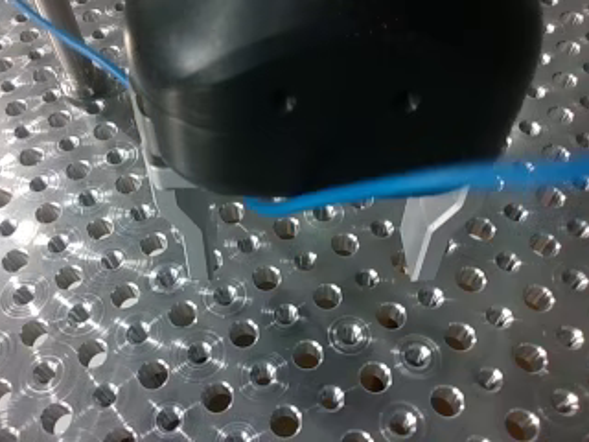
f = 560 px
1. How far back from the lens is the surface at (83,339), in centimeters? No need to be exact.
17 cm
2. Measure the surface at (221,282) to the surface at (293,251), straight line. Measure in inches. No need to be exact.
1 in
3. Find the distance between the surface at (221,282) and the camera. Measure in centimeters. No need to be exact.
18 cm
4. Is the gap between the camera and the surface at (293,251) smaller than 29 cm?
yep
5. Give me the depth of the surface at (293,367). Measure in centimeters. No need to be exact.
16 cm
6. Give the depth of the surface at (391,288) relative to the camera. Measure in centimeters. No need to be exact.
18 cm
